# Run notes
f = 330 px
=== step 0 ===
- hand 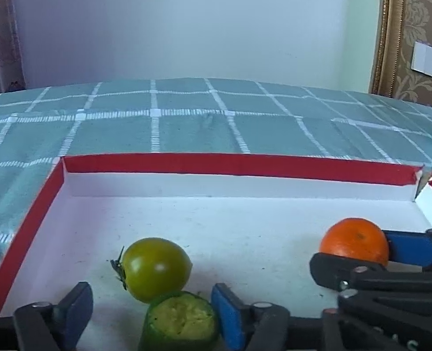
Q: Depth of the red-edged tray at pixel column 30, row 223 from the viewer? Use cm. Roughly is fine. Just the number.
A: 17
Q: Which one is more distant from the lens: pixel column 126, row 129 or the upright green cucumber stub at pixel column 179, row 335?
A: pixel column 126, row 129
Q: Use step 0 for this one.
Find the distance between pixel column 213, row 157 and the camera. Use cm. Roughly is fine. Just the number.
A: 24
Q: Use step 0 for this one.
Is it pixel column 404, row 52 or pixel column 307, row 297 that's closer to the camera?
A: pixel column 307, row 297
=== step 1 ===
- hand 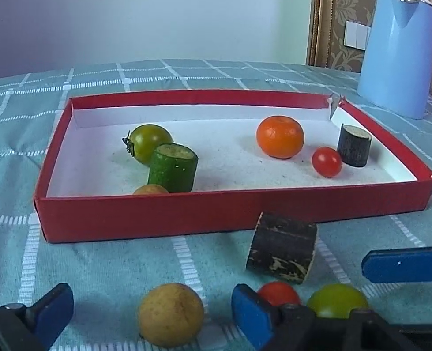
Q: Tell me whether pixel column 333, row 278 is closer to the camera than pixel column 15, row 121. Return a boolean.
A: true
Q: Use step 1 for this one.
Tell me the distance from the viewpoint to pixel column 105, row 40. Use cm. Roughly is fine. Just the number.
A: 108
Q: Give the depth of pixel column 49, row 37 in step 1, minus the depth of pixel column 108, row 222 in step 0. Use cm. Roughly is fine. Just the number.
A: 83
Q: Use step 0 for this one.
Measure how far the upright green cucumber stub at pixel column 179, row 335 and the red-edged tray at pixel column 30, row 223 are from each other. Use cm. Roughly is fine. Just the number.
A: 11
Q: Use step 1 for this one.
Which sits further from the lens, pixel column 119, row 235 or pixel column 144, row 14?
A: pixel column 144, row 14
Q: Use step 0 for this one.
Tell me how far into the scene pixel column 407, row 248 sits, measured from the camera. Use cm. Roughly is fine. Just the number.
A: 17
